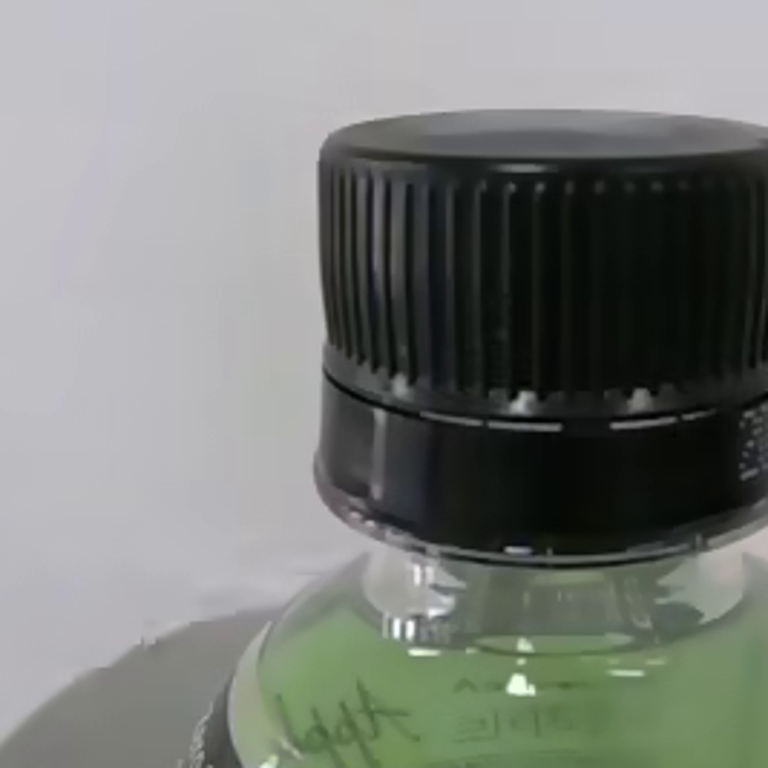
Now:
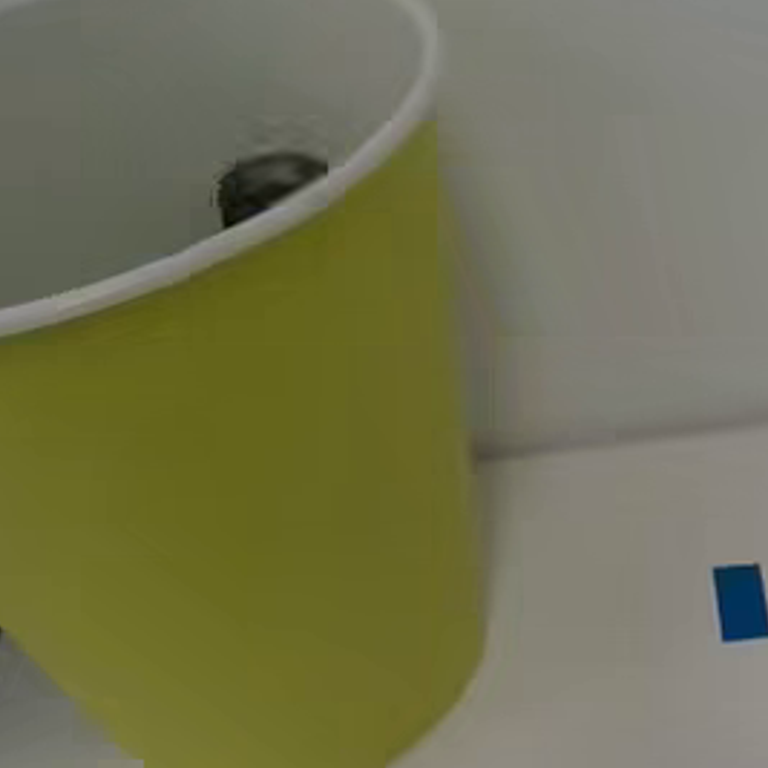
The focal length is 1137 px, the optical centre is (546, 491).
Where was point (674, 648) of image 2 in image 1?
out of view
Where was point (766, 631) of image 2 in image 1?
out of view
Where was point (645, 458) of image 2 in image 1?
out of view
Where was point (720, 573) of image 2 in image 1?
out of view
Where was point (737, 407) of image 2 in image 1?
out of view
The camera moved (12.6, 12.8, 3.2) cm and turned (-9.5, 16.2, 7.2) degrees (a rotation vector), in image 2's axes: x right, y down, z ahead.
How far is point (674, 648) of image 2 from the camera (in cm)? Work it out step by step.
Same point in image 1: out of view, so can't triangulate
Estimated depth ≈ 43.6 cm
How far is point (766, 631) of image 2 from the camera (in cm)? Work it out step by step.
Same point in image 1: out of view, so can't triangulate
Estimated depth ≈ 43.7 cm
